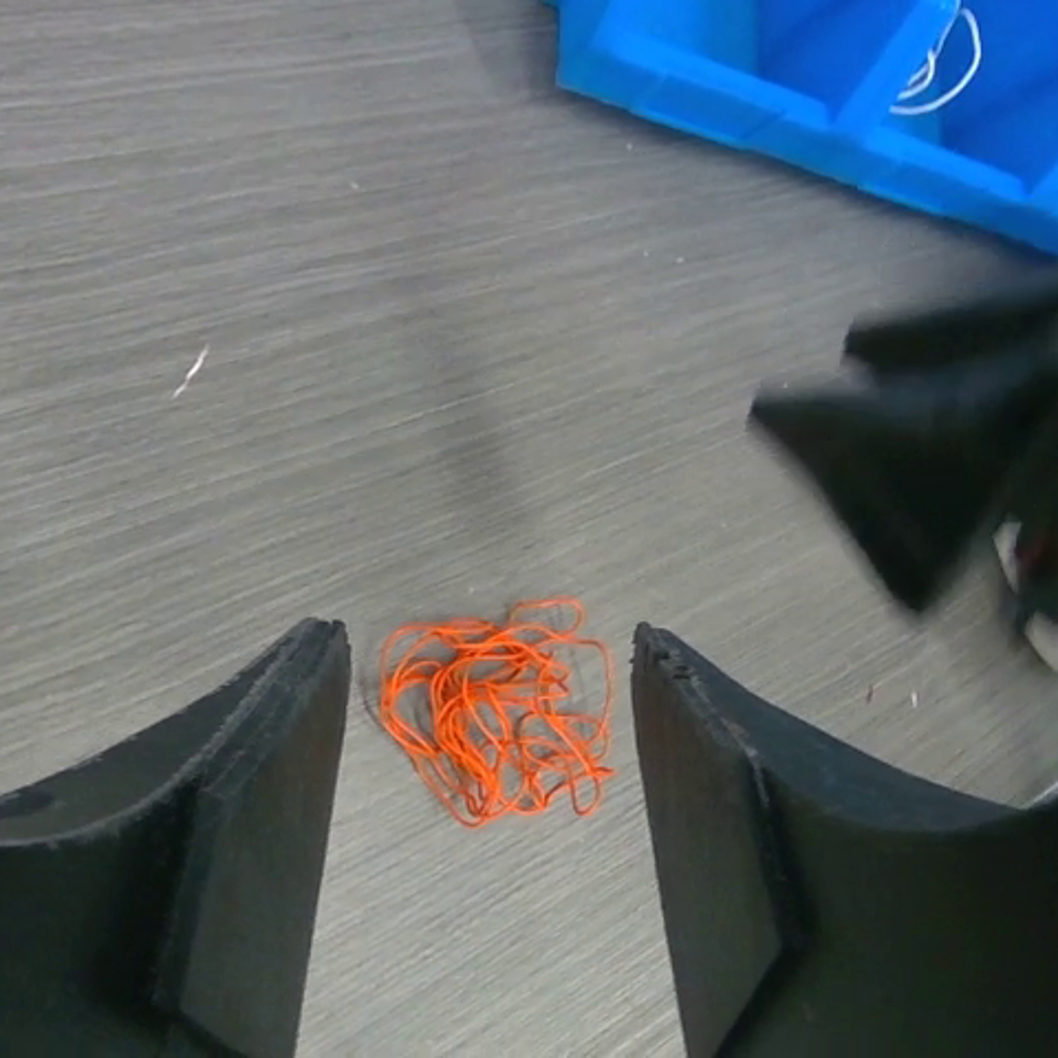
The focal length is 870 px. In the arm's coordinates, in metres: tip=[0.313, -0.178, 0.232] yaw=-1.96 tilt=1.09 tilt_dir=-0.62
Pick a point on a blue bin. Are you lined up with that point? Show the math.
Blue bin: pixel (796, 82)
Where the gripper would land if it went straight down: (267, 659)
Offset right in the image ~ 0.252 m
Offset up in the image ~ 0.303 m
Image right, in the arm's axes = (cos(yaw), sin(yaw)) = (cos(-1.96), sin(-1.96)) = (-0.379, -0.925)
Image up, in the arm's axes = (-sin(yaw), cos(yaw)) = (0.925, -0.379)
Move = offset right * image right + offset up * image up = 0.252 * (-0.379, -0.925) + 0.303 * (0.925, -0.379) = (0.185, -0.348) m
Goal = tip + move = (0.313, -0.178) + (0.185, -0.348) = (0.498, -0.526) m
Length of the move = sqrt(0.185**2 + (-0.348)**2) = 0.394 m
Lined up (within 0.02 m)? 0.394 >= 0.02, so no
